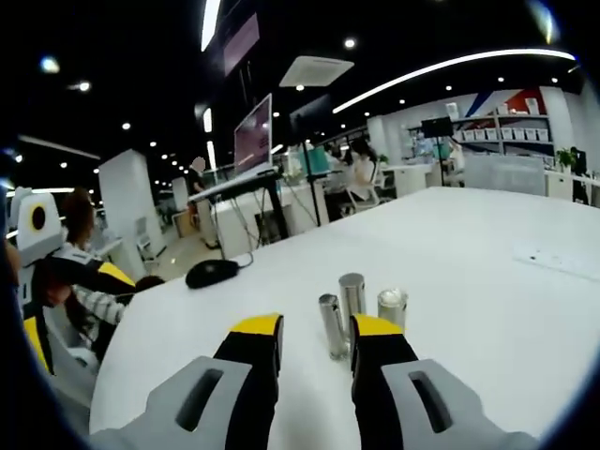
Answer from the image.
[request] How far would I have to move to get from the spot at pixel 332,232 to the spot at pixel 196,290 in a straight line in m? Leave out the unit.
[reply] 0.32
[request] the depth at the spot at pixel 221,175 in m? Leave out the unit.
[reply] 4.46
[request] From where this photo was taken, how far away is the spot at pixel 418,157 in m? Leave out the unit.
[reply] 3.92
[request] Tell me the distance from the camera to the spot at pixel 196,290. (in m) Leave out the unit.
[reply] 0.30
